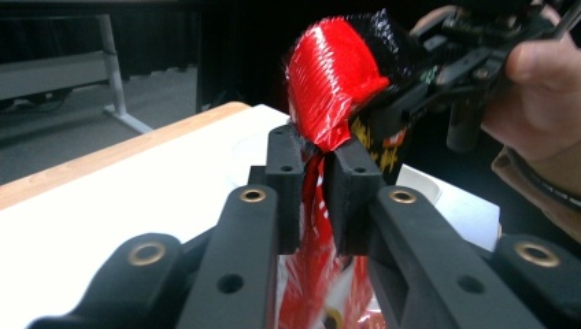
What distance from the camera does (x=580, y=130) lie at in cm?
21.6

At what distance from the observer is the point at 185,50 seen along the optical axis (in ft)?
8.320

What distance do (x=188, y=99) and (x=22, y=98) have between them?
36.75 inches

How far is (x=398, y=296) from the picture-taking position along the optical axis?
69 mm

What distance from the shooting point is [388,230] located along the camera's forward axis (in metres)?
0.066

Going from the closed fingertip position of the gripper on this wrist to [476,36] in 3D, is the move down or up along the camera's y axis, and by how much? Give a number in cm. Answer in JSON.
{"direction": "up", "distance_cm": 7.9}

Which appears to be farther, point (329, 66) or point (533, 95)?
point (533, 95)

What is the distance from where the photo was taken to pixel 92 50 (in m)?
1.882

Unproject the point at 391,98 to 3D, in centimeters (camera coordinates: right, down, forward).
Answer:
(5.7, -3.8, 16.7)

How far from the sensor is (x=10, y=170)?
51.86 inches

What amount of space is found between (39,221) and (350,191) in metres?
0.398

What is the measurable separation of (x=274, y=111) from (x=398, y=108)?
0.526 m

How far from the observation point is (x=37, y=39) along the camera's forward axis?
1.635 metres

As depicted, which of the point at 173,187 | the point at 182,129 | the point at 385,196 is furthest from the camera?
the point at 182,129

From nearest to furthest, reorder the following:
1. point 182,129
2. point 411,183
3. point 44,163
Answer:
point 411,183
point 182,129
point 44,163

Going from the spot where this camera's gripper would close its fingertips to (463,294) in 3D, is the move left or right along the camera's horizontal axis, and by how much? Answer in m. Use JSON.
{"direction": "right", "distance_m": 0.022}

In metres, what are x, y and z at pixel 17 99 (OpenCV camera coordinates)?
(-1.591, -0.382, 1.720)

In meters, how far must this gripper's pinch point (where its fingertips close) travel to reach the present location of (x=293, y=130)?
0.012

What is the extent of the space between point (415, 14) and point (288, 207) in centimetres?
111.8

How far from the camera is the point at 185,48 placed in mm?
2527

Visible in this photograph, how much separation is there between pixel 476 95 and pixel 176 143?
45.3cm

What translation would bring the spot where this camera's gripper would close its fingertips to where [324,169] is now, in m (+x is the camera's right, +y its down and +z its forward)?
(0.007, 0.006, -0.005)

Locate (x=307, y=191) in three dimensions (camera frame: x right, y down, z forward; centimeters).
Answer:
(0.6, 0.9, 10.4)

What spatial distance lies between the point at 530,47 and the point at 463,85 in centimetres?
4.4

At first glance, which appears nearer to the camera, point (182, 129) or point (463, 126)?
point (463, 126)

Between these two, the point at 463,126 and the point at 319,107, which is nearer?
the point at 319,107

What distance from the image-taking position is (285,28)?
1.295 meters
